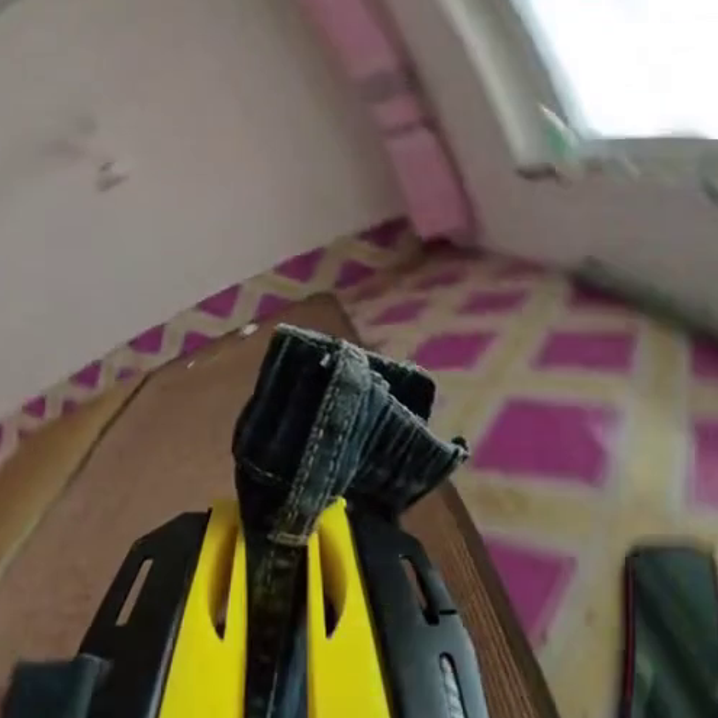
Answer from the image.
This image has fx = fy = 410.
The point at (495,461) lies at roughly 0.61 m from the camera.
Between the point at (166,277) and the point at (435,273), the greater distance from the camera belongs to the point at (166,277).
The point at (44,602) appears at a camera distance of 0.55 m.
By my estimate, the point at (44,315) is 2.02 m from the camera.
